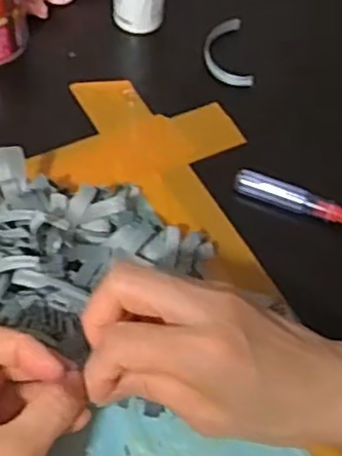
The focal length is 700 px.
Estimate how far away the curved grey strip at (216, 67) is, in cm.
56.0
